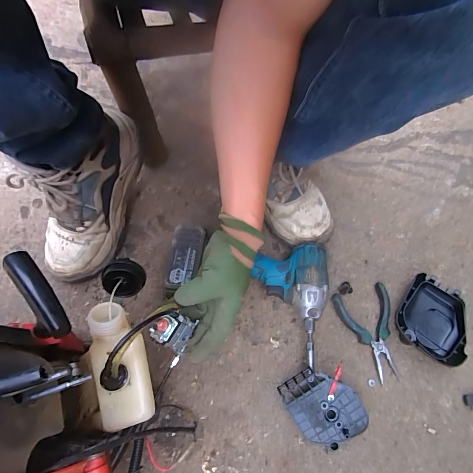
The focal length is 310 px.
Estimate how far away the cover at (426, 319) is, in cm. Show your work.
Edge pixels: (395, 315), (467, 356)
Real size across the view ≈ 13.0 cm
Size in pixels = √((467 - 395)² + (356 - 315)²) = 83 px
Distance from the camera = focal length · real size / size in pixels = 310 · 13.0 / 83 = 48.6 cm
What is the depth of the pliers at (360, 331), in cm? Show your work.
Edge pixels: (336, 293), (383, 383)
Real size across the view ≈ 15.9 cm
Size in pixels = √((383 - 336)² + (383 - 293)²) = 102 px
Distance from the camera = focal length · real size / size in pixels = 310 · 15.9 / 102 = 48.3 cm
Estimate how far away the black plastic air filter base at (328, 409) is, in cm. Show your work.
Edge pixels: (301, 370), (345, 441)
Real size across the view ≈ 11.7 cm
Size in pixels = √((345 - 301)² + (441 - 370)²) = 84 px
Distance from the camera = focal length · real size / size in pixels = 310 · 11.7 / 84 = 43.2 cm
